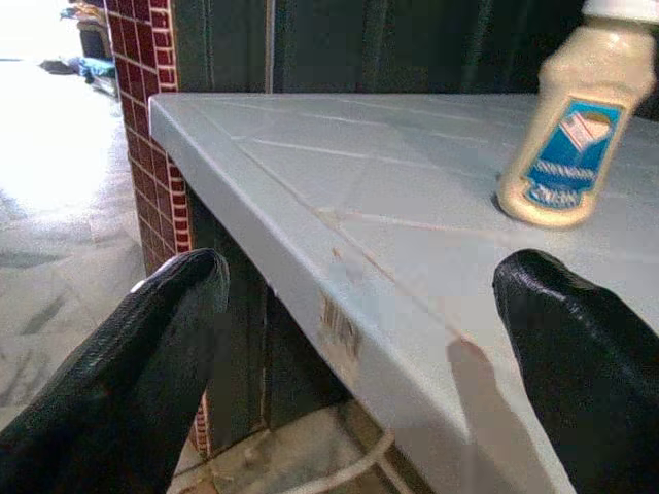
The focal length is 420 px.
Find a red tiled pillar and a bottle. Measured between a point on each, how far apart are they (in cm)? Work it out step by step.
Red tiled pillar: at (140, 23), depth: about 46.4 cm
Bottle: at (598, 76), depth: about 22.2 cm
Gap across the image: about 38.8 cm
Depth gap = 46.4 - 22.2 = 24.2 cm
Straight-line distance = sqrt(gap across the image^2 + depth gap^2) = sqrt(38.8^2 + 24.2^2) = 45.7 cm
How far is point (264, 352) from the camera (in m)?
0.775
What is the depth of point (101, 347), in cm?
6.3
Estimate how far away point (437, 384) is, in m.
0.142
